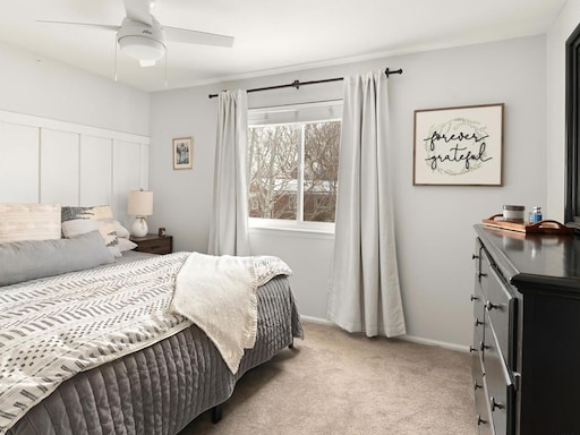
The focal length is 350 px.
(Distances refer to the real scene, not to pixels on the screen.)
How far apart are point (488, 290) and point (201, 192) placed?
3191 mm

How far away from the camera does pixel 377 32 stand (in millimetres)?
2697

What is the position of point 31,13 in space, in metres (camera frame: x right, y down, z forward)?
(-1.78, -1.40, 2.31)

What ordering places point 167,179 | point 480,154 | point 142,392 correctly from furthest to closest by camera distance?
point 167,179, point 480,154, point 142,392

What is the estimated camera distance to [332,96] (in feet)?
11.0

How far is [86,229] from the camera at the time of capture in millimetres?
2841

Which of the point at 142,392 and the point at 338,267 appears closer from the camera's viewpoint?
the point at 142,392

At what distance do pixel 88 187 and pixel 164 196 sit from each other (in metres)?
0.88

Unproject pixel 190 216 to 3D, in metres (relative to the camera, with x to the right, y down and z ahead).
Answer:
(-1.16, -0.01, 4.08)

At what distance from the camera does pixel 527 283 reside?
0.82 metres

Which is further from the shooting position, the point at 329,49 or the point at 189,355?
the point at 329,49

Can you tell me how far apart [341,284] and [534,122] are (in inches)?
77.1

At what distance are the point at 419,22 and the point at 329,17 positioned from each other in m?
0.65

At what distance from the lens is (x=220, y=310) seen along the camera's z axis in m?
1.89

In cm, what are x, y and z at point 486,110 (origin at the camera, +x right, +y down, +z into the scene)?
(153, -84, 283)

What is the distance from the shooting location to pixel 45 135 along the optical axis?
3108mm

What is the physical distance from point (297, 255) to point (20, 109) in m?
2.81

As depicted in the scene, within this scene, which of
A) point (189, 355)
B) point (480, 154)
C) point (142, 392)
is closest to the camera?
point (142, 392)

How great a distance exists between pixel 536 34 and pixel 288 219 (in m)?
2.53

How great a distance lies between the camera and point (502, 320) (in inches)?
42.4

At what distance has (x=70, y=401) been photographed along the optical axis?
112cm

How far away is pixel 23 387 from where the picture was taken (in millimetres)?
1023

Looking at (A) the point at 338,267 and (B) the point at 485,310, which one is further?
(A) the point at 338,267
